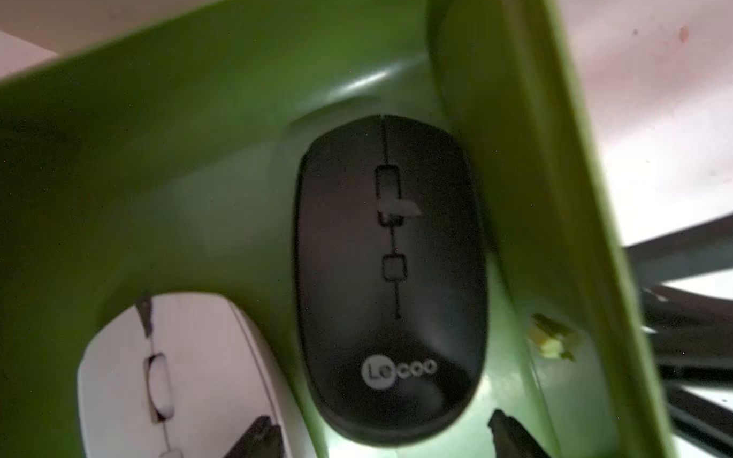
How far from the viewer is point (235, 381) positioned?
0.351 ft

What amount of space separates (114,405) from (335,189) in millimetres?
89

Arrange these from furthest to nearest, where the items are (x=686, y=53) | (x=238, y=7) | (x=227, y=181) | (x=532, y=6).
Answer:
1. (x=686, y=53)
2. (x=227, y=181)
3. (x=238, y=7)
4. (x=532, y=6)

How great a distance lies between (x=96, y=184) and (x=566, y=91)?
149 mm

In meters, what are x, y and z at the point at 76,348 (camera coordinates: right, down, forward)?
(-0.107, 0.041, 0.137)

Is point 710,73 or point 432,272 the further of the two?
point 710,73

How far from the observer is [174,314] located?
11.2cm

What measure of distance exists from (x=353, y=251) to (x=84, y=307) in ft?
0.353

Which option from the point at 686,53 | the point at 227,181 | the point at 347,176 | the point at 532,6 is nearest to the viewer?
the point at 532,6

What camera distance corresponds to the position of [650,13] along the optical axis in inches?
7.30

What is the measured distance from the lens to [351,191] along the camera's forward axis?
106 millimetres

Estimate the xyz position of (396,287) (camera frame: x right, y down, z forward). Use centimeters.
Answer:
(0.9, 1.6, 10.1)

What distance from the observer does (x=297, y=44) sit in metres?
0.103

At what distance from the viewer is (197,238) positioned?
136mm

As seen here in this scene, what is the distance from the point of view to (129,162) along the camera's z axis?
13.1 cm

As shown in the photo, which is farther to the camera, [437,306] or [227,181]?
[227,181]

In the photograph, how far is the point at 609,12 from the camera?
0.610 ft

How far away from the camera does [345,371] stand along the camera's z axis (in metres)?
0.100

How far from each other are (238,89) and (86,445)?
0.112 metres

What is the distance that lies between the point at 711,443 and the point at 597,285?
47 mm

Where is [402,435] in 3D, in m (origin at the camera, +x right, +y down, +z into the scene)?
(0.010, 0.054, 0.099)

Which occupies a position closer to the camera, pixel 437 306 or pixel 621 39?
pixel 437 306

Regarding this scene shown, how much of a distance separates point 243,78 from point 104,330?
3.35 inches
